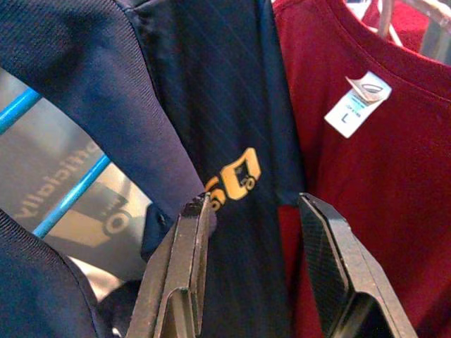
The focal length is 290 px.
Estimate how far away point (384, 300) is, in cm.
6.6
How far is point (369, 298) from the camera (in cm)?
6.8
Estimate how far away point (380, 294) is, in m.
0.07
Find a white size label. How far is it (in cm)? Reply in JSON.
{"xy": [356, 101], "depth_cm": 24.9}
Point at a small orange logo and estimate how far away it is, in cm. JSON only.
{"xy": [235, 180], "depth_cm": 28.1}
